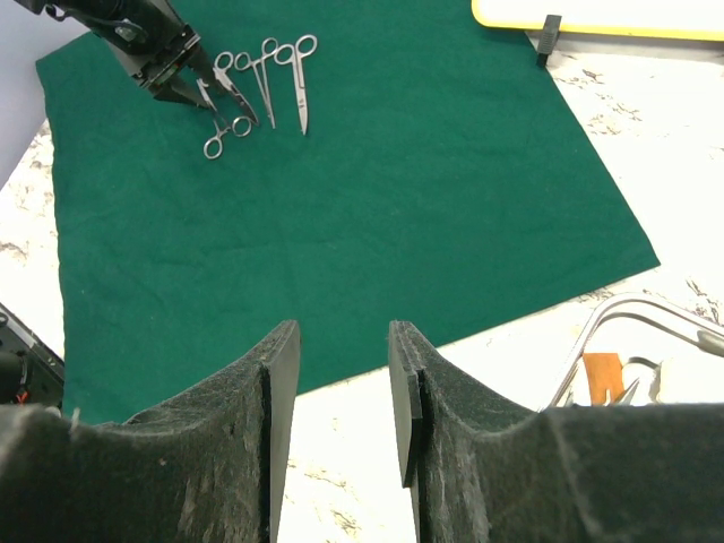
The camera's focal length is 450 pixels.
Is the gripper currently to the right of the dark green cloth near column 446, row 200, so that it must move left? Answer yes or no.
No.
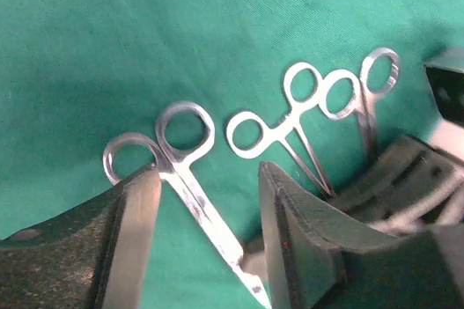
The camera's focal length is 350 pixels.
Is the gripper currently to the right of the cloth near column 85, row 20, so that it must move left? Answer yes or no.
Yes.
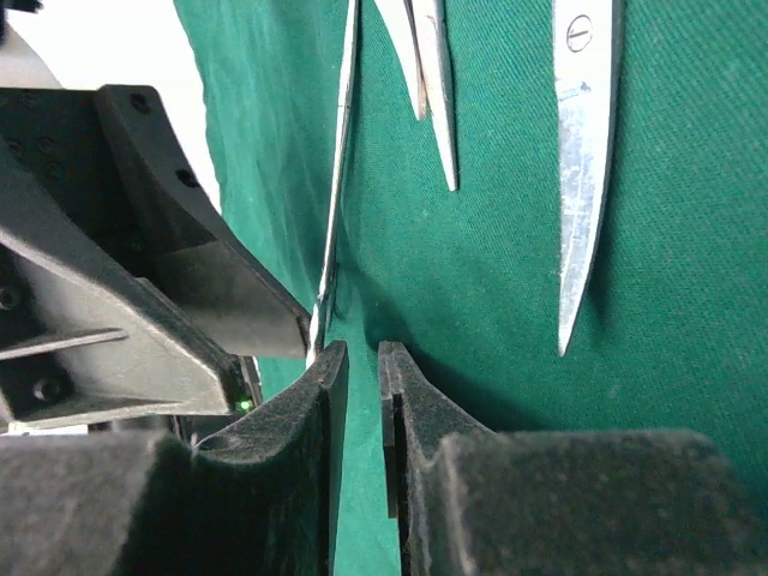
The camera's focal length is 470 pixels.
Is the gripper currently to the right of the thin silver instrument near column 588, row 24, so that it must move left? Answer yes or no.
No.
